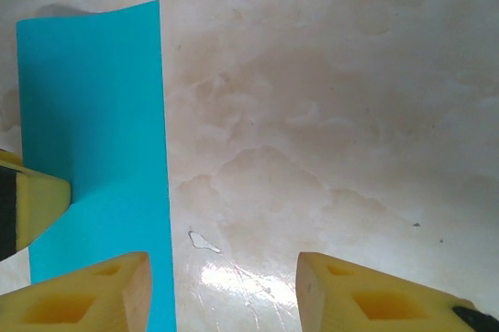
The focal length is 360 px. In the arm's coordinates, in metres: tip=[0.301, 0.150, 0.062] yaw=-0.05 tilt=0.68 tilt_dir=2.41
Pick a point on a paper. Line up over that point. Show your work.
Paper: pixel (90, 72)
Where the gripper would land: (297, 220)
Gap right in the image ≈ -0.113 m
Gap up in the image ≈ 0.063 m
Image right, in the arm's axes = (cos(yaw), sin(yaw)) = (cos(-0.05), sin(-0.05)) = (0.999, -0.050)
Image up, in the arm's axes = (-sin(yaw), cos(yaw)) = (0.050, 0.999)
Move = gap right × image right + gap up × image up = -0.113 × (0.999, -0.050) + 0.063 × (0.050, 0.999) = (-0.110, 0.069) m
Target = tip + move = (0.301, 0.150) + (-0.110, 0.069) = (0.191, 0.219) m
Length of the move = √((-0.110)² + 0.069²) = 0.130 m
Lined up before the move (within 0.02 m)? 0.130 ≥ 0.02, so no
